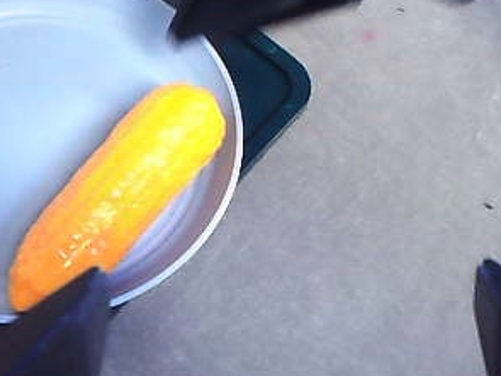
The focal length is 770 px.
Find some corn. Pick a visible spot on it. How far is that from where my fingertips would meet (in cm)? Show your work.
Where the fingertips would meet: at (300, 285), depth ≈ 12.3 cm
Corn: at (118, 193), depth ≈ 35.7 cm
Forward = object depth − fingertip depth = 35.7 − 12.3 = 23.4 cm
Right of the fingertips ≈ -8.3 cm
Down from the fingertips ≈ 1.4 cm
Distance = √(forward² + right² + down²) = √(23.4² + (-8.3)² + 1.4²) = 24.9 cm
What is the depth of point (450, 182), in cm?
46.9
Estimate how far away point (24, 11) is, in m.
0.435
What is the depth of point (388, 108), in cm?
48.7
